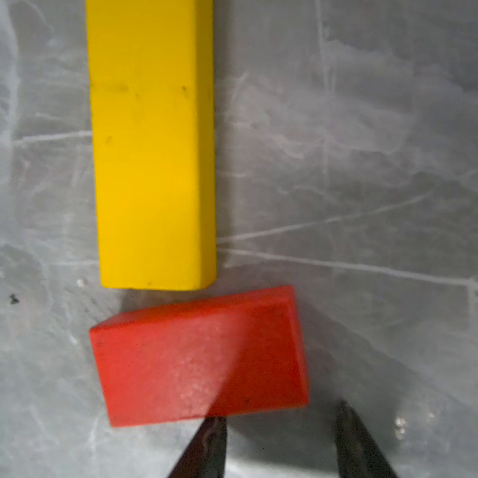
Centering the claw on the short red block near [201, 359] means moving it 1.9cm to the left and 2.6cm up.
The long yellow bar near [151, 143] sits 7.8cm from the camera.
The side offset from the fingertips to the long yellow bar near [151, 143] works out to 3.1cm to the left.
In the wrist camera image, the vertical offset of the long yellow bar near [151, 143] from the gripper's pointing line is 7.7cm up.
